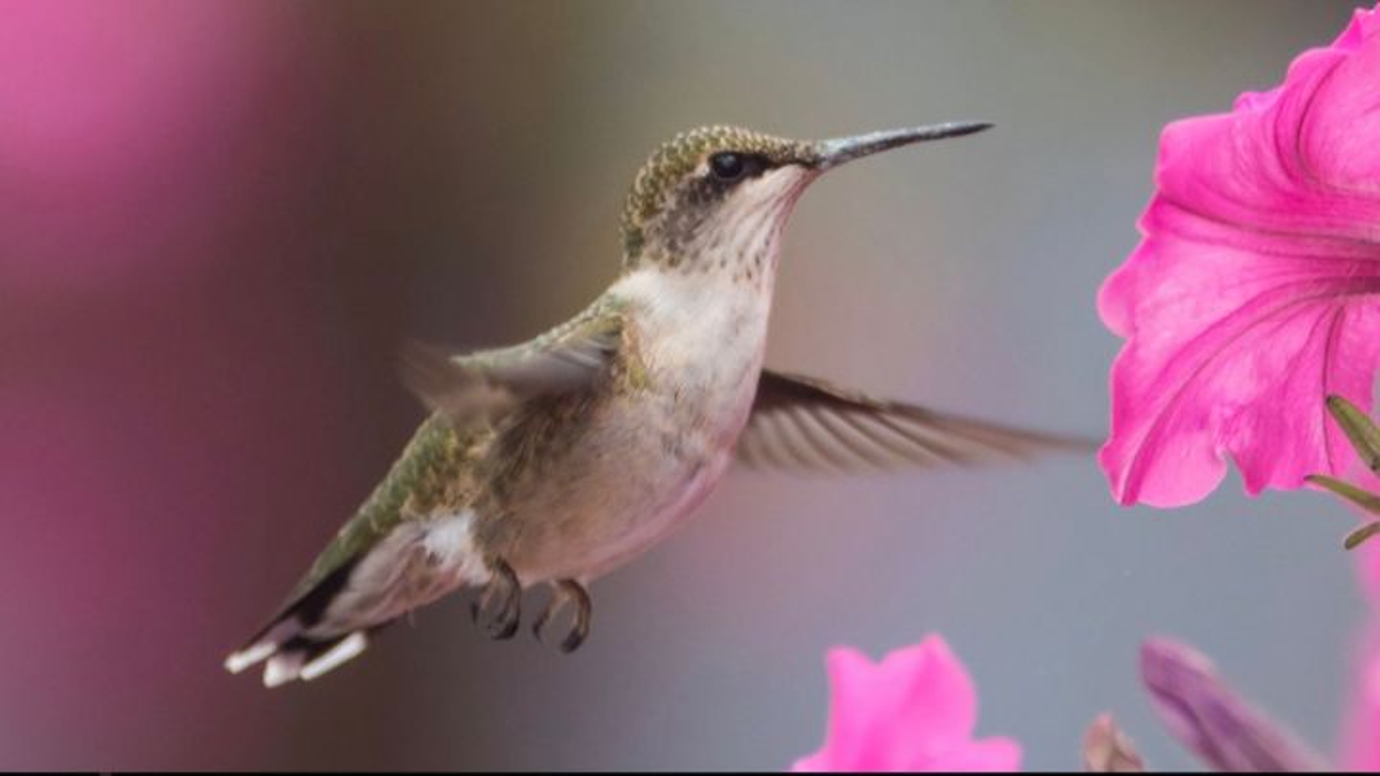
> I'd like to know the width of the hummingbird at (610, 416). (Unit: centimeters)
approx. 2.1 cm
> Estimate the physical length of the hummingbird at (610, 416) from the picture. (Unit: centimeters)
approx. 8.5 cm
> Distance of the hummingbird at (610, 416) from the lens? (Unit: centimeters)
approx. 25.4 cm
